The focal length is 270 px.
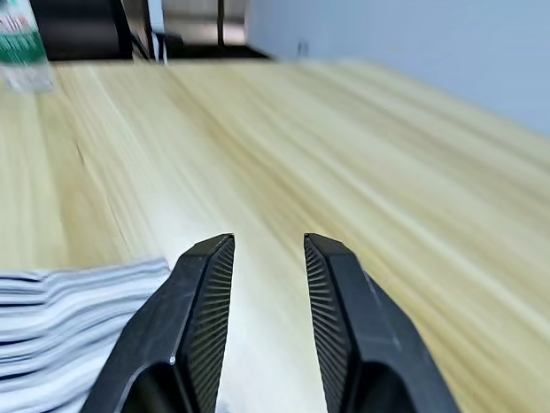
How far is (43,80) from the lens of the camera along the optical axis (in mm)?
379

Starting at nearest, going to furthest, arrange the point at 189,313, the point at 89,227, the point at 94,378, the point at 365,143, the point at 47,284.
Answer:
the point at 189,313 → the point at 94,378 → the point at 47,284 → the point at 89,227 → the point at 365,143

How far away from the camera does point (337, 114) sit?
0.496 m

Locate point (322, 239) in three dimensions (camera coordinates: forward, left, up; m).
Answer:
(0.088, -0.016, -0.011)

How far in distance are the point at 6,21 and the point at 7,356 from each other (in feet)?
1.237

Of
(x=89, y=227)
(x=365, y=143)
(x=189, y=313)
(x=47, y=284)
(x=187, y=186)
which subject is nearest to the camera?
(x=189, y=313)

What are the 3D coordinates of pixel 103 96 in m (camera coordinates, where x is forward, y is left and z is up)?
(0.411, 0.256, 0.164)

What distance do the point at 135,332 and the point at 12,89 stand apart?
0.501 m

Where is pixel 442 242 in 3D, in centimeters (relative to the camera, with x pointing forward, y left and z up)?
(26.9, -16.8, -3.6)

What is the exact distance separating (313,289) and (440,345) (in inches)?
6.29

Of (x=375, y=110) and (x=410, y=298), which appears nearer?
(x=410, y=298)

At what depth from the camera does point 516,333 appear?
0.650 ft

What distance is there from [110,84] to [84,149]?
0.199 metres

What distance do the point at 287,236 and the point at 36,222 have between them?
0.685ft

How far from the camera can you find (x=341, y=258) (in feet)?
0.236

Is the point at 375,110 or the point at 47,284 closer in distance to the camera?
the point at 47,284

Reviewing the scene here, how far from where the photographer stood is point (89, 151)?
0.304 metres

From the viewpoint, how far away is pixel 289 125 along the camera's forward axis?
43.3 centimetres

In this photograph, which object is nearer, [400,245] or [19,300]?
[19,300]

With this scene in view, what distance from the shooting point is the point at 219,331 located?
7.3 centimetres

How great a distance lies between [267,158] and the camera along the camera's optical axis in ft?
1.140

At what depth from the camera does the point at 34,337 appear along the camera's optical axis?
149 millimetres

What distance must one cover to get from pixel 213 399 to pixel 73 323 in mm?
143
